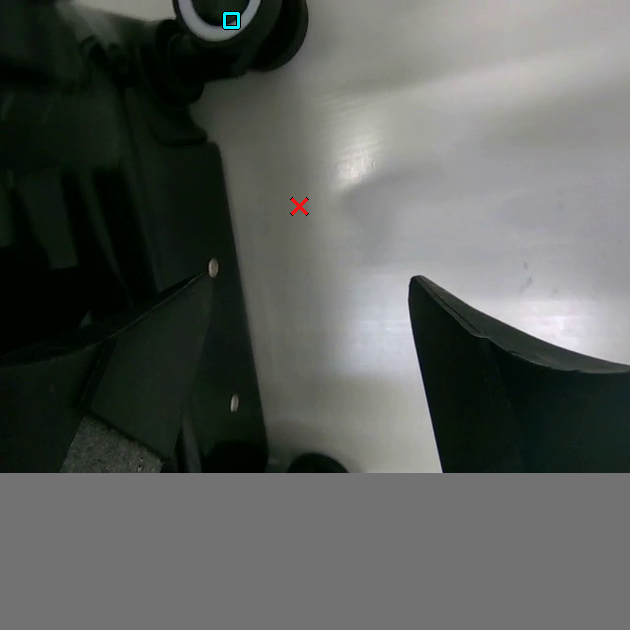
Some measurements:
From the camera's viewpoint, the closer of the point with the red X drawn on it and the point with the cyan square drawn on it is the point with the cyan square drawn on it.
